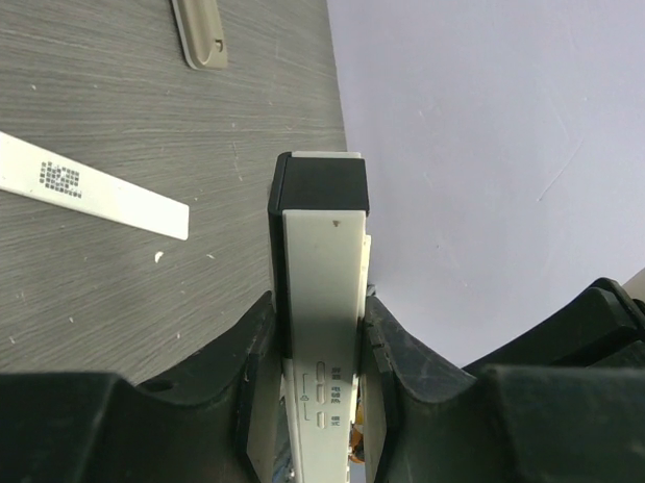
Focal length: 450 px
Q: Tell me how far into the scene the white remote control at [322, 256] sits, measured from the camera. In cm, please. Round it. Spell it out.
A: eleven centimetres
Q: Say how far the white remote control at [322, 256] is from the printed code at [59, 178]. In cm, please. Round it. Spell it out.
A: twenty-one centimetres
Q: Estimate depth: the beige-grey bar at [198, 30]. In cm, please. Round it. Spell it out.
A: thirty-seven centimetres
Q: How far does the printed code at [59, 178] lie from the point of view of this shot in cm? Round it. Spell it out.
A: twenty-five centimetres
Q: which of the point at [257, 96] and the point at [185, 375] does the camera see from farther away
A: the point at [257, 96]
